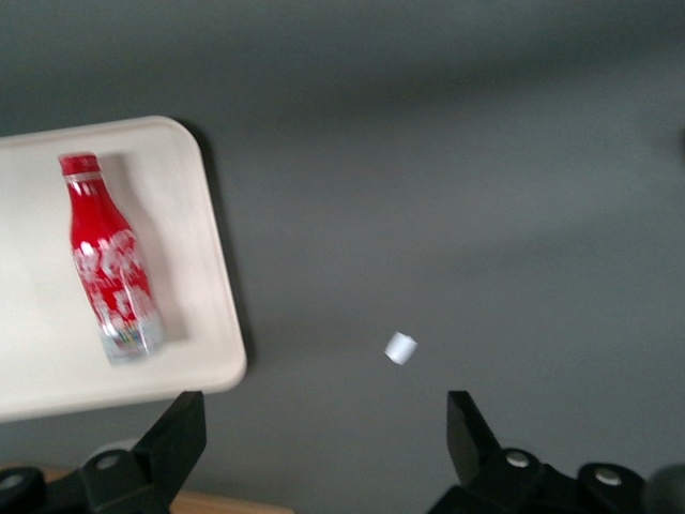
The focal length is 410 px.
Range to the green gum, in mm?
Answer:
This photo doesn't show any green gum.
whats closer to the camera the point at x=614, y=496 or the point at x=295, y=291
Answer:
It's the point at x=614, y=496.
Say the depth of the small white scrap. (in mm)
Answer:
Its depth is about 429 mm.
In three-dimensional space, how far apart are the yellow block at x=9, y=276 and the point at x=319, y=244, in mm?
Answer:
I can't see the yellow block here.
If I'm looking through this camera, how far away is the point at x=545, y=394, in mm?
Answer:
451 mm from the camera.
